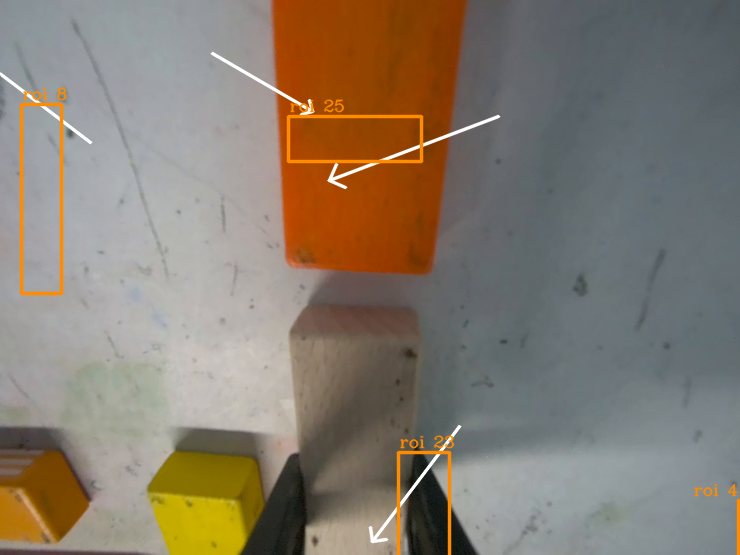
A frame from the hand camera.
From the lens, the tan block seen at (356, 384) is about seven centimetres away.
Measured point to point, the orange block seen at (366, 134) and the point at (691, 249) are seven centimetres apart.
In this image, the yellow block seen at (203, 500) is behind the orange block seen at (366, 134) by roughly three centimetres.
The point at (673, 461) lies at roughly nine centimetres from the camera.
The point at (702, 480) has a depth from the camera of nine centimetres.
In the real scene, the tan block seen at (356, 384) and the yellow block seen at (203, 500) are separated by six centimetres, point to point.
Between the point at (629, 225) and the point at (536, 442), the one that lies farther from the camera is the point at (536, 442).
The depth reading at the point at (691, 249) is seven centimetres.
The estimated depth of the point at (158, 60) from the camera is six centimetres.
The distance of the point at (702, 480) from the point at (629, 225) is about eight centimetres.
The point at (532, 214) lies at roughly seven centimetres from the camera.
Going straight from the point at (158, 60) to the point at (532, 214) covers eight centimetres.
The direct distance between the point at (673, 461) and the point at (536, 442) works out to four centimetres.
